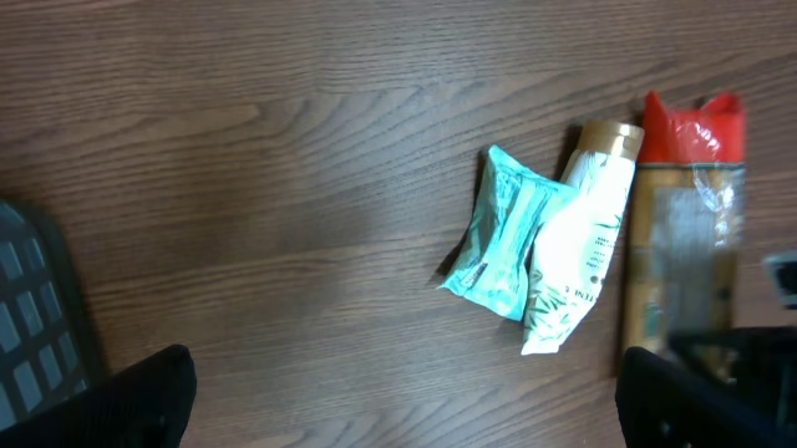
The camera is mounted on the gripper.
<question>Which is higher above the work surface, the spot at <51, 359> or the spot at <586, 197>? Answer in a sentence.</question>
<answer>Of the spot at <51, 359> and the spot at <586, 197>, the spot at <51, 359> is higher.</answer>
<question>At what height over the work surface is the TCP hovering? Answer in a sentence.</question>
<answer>To bring its tips level with the work surface, the hand must descend 25.4 centimetres.</answer>
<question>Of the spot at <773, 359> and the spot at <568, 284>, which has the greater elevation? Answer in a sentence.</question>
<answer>Of the spot at <773, 359> and the spot at <568, 284>, the spot at <773, 359> is higher.</answer>
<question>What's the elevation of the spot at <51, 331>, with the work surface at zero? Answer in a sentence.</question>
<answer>Measured up from the work surface, the spot at <51, 331> is at 6.3 centimetres.</answer>
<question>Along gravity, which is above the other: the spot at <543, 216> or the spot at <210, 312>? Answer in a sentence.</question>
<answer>Of the spot at <543, 216> and the spot at <210, 312>, the spot at <543, 216> is higher.</answer>
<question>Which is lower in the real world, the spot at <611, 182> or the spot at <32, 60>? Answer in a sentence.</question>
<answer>The one that's lower is the spot at <32, 60>.</answer>
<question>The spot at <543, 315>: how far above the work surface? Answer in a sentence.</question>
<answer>Relative to the work surface, the height of the spot at <543, 315> is 3.7 centimetres.</answer>
